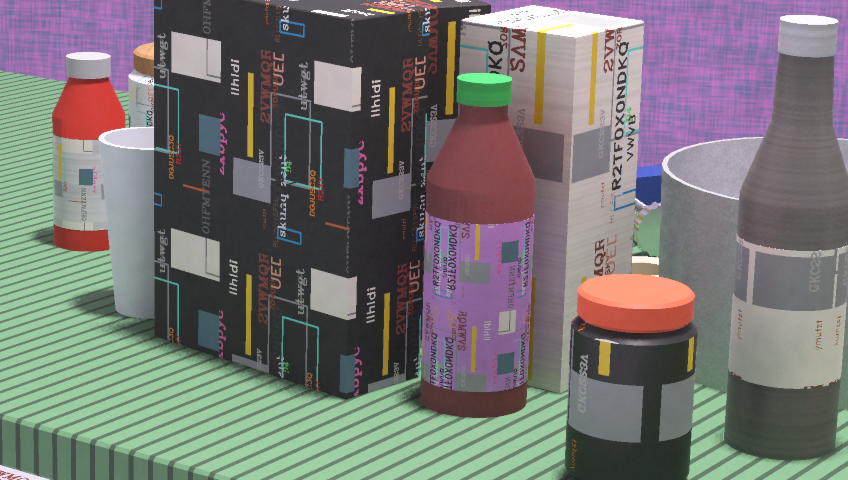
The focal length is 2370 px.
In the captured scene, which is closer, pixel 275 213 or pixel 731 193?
pixel 275 213

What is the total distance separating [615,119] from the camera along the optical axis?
134.9cm

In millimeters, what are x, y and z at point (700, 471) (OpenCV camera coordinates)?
(144, 121, 1236)

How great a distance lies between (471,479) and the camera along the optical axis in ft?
3.99

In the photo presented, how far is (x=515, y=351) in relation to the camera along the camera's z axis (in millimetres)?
1309

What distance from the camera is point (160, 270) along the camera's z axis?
1423 millimetres

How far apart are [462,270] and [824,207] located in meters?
0.20

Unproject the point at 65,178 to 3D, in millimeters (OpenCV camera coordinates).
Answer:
(-244, -42, 1614)

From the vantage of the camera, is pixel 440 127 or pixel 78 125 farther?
pixel 78 125

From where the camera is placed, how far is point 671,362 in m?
1.18

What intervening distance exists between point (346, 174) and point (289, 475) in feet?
0.59

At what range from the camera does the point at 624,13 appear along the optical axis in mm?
3954

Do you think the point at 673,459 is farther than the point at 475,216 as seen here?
No

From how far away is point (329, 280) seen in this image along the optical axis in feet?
4.35

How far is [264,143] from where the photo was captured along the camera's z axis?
134.2 centimetres

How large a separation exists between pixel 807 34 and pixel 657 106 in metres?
2.78

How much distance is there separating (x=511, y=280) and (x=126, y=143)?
1.043 ft
